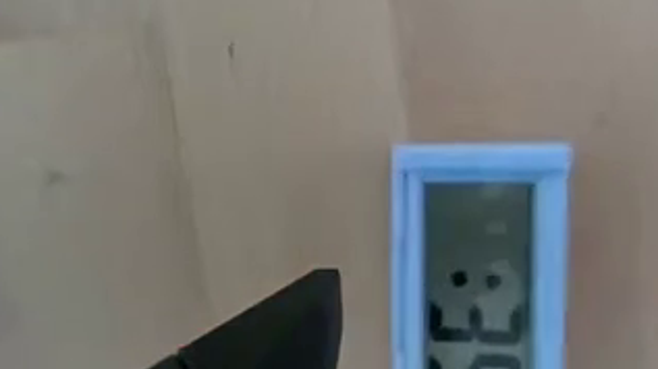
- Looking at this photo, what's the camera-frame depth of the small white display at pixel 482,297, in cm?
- Roughly 13.2 cm.
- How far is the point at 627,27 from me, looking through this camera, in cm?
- The depth is 13.7 cm.
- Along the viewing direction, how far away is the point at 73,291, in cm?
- It's roughly 15.2 cm from the lens.
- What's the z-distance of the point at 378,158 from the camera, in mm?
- Roughly 144 mm.
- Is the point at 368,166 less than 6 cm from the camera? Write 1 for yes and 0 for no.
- 0
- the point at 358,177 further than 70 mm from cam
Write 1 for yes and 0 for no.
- 1
